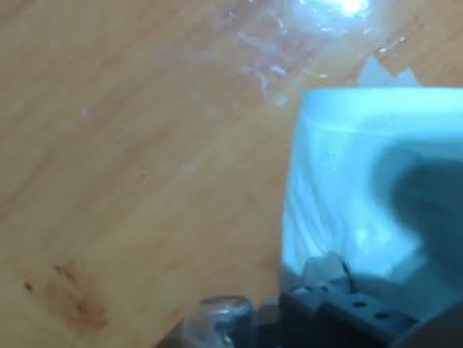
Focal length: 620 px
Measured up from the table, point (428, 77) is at 0 mm.
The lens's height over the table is 313 mm.
